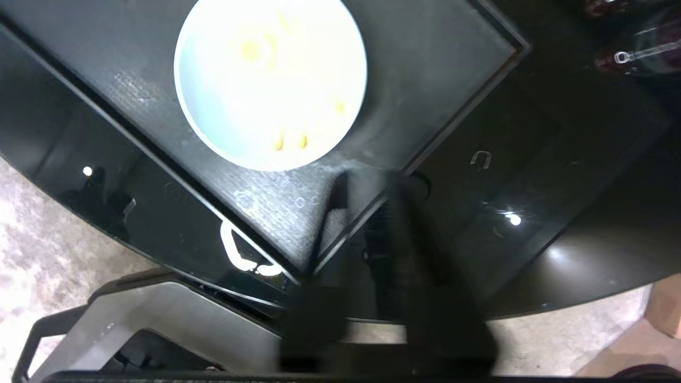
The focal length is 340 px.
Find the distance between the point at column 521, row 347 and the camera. About 0.789m.
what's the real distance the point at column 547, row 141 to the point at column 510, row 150 That's roughly 0.029m.
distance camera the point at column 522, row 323 Its depth is about 0.757m.
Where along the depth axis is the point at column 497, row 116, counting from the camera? Looks like 0.261m.
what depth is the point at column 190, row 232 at 0.287m from the camera.
